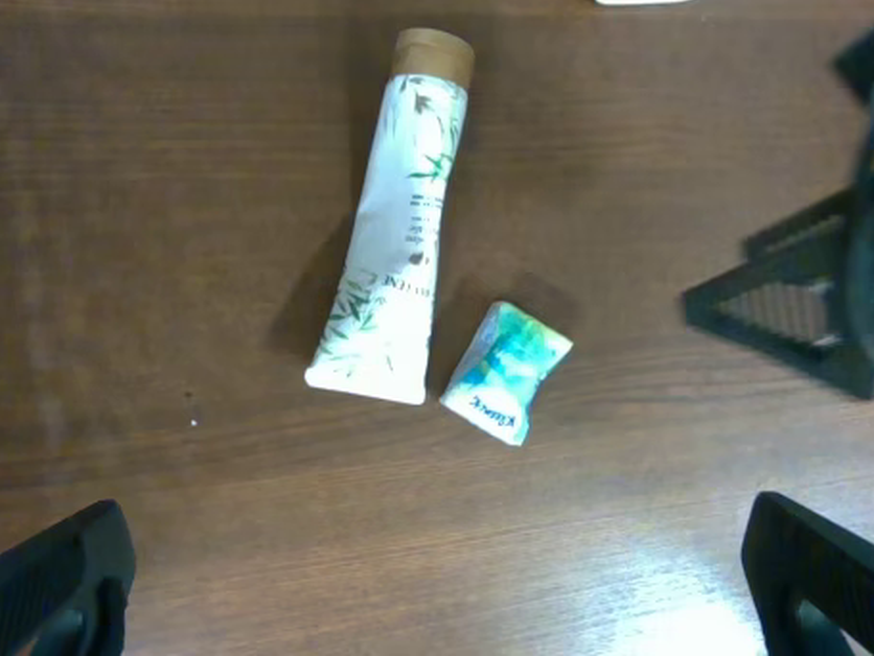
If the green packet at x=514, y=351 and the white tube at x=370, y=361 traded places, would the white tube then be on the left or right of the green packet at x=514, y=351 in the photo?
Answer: right
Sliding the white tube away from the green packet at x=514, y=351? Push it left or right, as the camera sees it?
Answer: left
